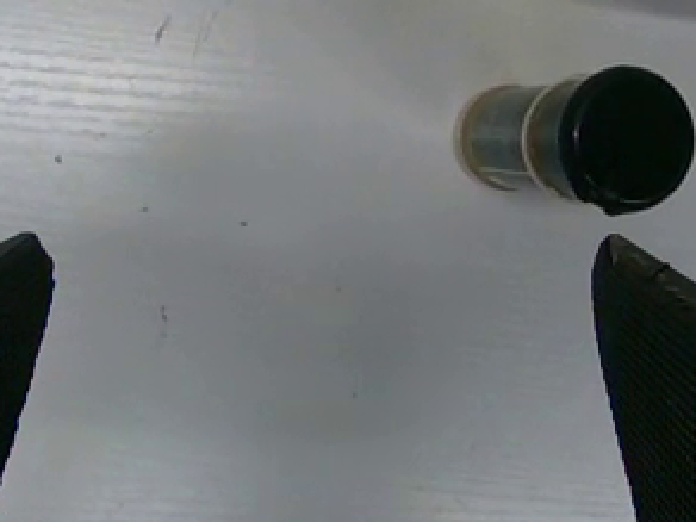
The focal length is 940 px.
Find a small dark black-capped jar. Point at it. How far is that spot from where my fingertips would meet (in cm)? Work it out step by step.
Where the fingertips would meet: pixel (314, 247), depth ~ 14.9 cm
Small dark black-capped jar: pixel (604, 139), depth ~ 25.6 cm
Forward = object depth - fingertip depth = 25.6 - 14.9 = 10.7 cm
Right of the fingertips ~ 7.5 cm
Down from the fingertips ~ -1.7 cm
Total distance = sqrt(forward**2 + right**2 + down**2) = sqrt(10.7**2 + 7.5**2 + (-1.7)**2) = 13.2 cm
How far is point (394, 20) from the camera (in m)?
0.352
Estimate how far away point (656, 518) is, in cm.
11.3
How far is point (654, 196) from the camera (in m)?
0.260
